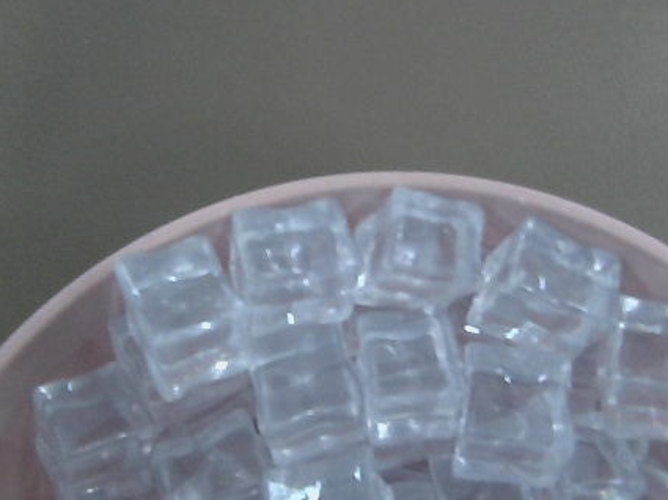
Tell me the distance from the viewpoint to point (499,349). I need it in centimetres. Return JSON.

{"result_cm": 15.8}

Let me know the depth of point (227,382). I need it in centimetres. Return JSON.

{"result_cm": 16.3}

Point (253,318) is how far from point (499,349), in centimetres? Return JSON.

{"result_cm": 5.4}

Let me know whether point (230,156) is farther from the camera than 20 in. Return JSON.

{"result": false}

